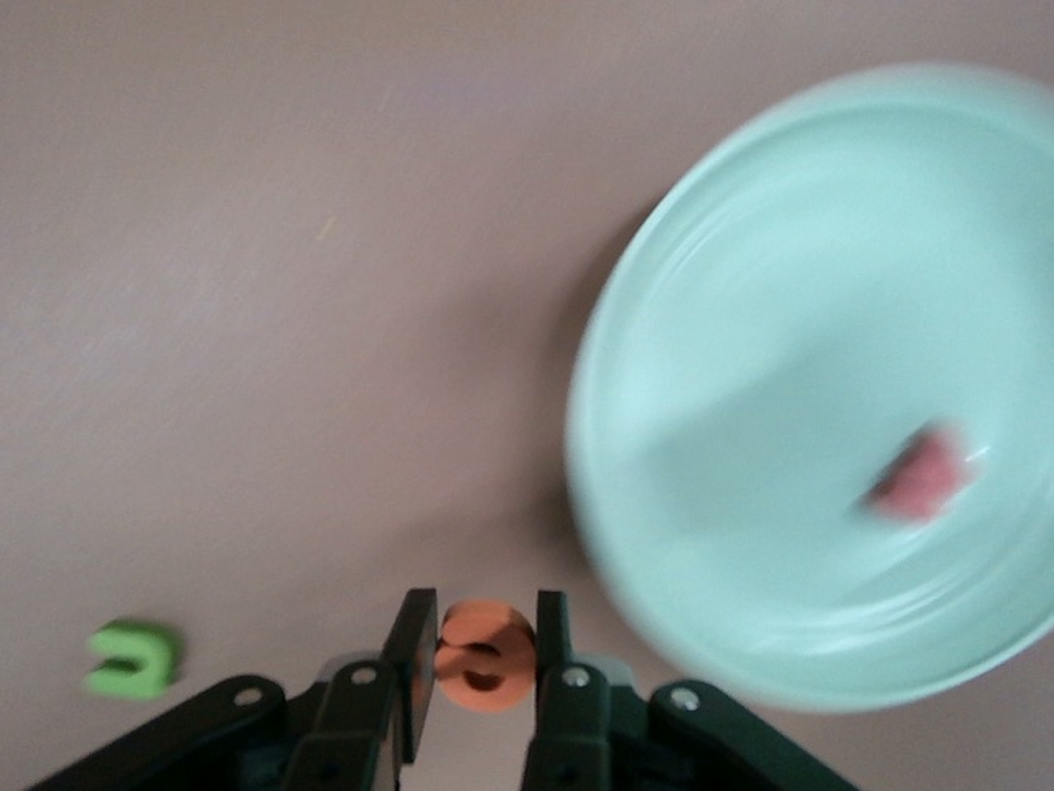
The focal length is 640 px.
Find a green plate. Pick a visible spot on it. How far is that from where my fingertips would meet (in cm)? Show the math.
Where the fingertips would meet: pixel (489, 630), depth ≈ 16.4 cm
Green plate: pixel (774, 297), depth ≈ 20.9 cm
Forward = object depth − fingertip depth = 20.9 − 16.4 = 4.5 cm
Right of the fingertips ≈ 9.1 cm
Down from the fingertips ≈ -9.3 cm
Straight-line distance = √(forward² + right² + down²) = √(4.5² + 9.1² + (-9.3)²) = 13.8 cm
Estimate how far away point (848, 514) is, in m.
0.23
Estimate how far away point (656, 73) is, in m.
0.20
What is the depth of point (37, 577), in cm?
21.2
